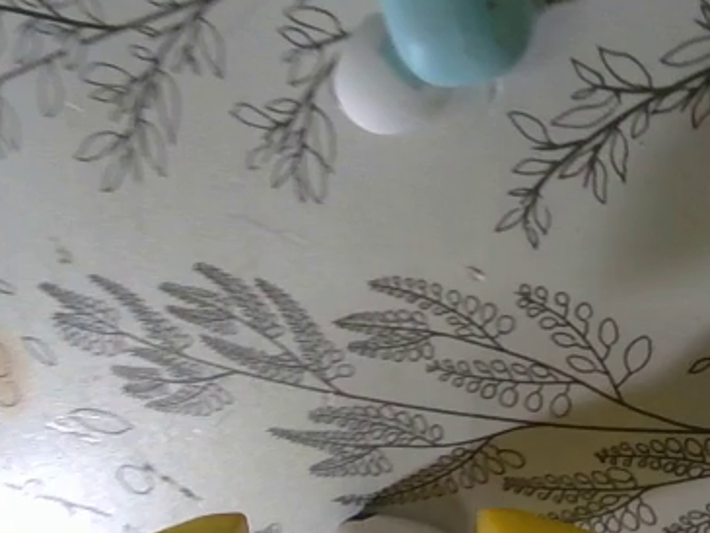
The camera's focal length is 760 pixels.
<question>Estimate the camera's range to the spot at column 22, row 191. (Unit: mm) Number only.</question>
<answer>112</answer>
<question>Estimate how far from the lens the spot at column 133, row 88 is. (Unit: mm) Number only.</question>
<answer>99</answer>
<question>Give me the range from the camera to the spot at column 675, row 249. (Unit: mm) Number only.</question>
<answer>82</answer>
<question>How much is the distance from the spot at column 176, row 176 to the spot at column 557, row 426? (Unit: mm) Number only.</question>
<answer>59</answer>
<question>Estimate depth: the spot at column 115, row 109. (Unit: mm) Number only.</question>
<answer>101</answer>
